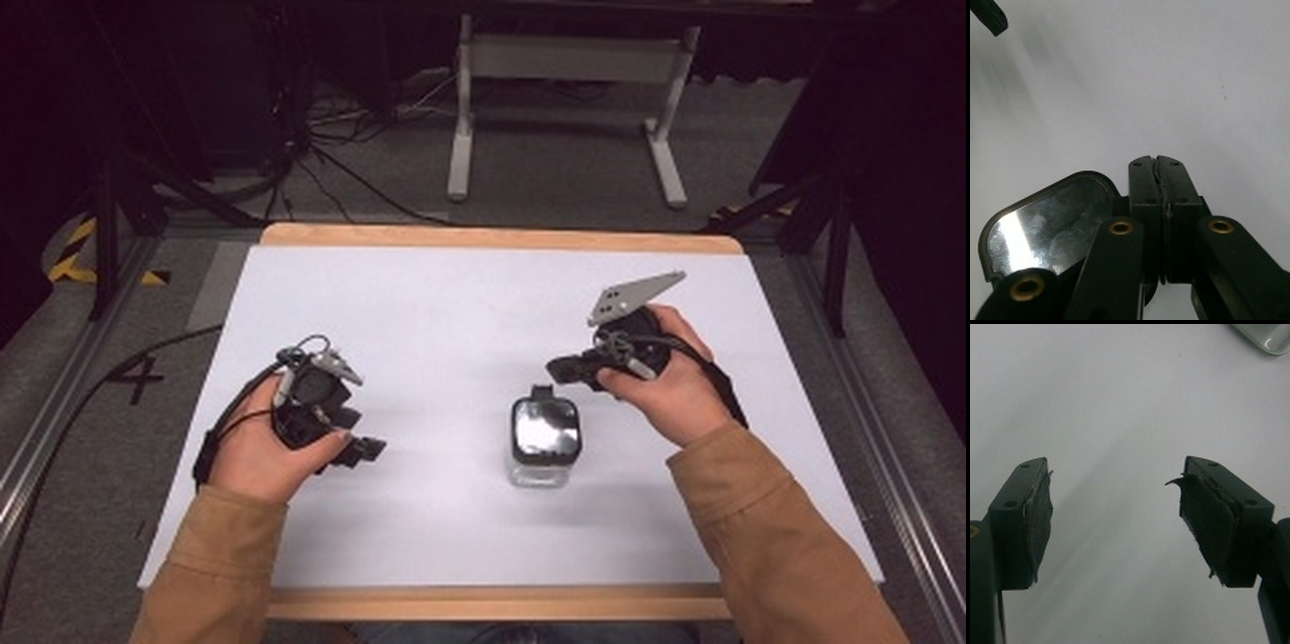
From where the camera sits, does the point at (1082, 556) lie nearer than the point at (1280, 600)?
no
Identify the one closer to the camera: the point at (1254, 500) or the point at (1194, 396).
point at (1254, 500)
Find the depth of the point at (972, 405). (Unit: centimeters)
15.7
